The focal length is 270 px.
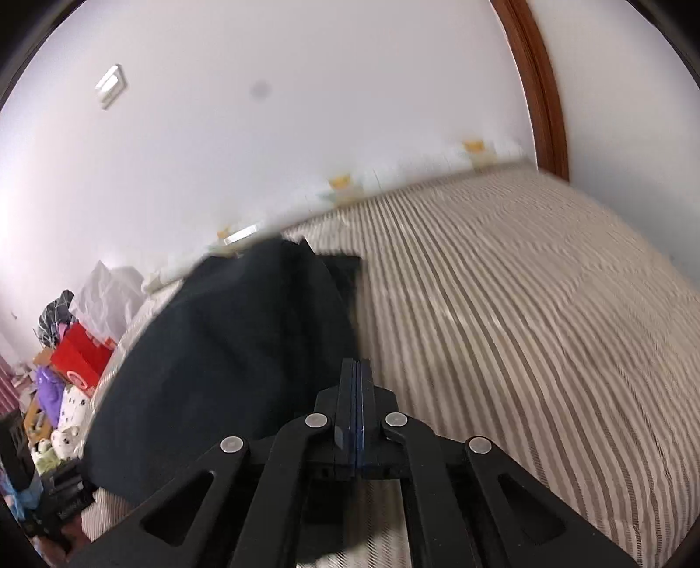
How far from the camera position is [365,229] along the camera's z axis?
14.37 inches

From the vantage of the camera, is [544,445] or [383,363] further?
[383,363]

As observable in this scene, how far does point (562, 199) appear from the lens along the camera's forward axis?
0.871 ft

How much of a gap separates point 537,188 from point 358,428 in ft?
1.311

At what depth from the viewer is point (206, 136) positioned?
0.404m

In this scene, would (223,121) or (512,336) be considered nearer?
(512,336)

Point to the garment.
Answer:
(228, 363)

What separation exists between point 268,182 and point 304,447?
513 millimetres

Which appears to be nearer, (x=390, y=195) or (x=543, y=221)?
(x=543, y=221)

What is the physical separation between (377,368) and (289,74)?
498 mm

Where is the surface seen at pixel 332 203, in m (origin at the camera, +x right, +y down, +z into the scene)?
(-0.038, -0.157, 0.441)

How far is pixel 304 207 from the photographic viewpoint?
449mm

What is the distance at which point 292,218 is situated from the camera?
45.7cm

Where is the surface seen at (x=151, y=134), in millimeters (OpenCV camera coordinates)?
(-431, -343, 370)

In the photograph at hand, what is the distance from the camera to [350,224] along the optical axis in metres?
0.396

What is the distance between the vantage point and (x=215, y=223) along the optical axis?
1.695ft

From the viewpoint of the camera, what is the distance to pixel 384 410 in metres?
0.086
